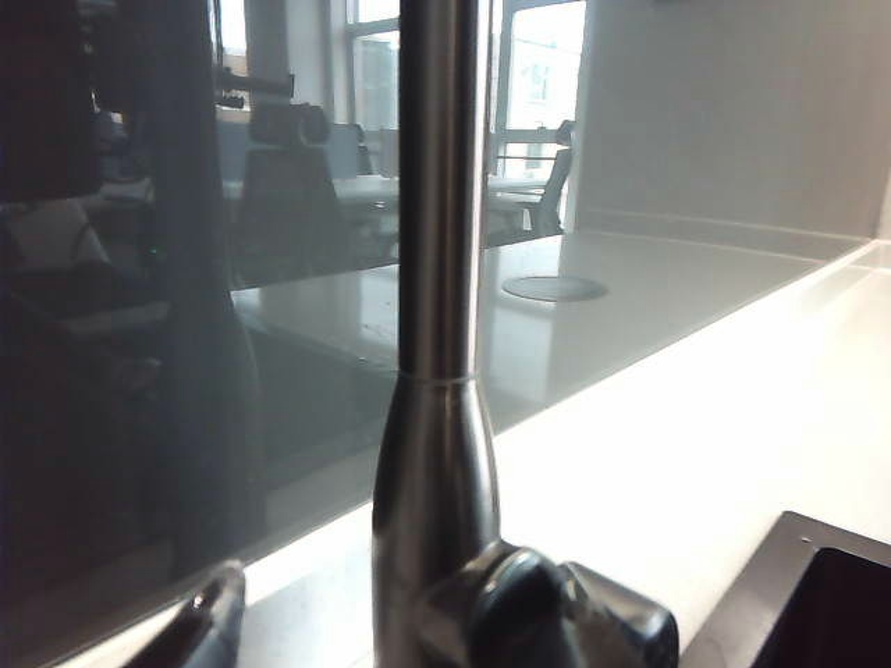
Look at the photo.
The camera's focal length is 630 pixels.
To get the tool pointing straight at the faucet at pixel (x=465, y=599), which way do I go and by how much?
Right by 1.1 centimeters; down by 6.8 centimeters
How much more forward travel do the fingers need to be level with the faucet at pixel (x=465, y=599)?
5.3 centimeters
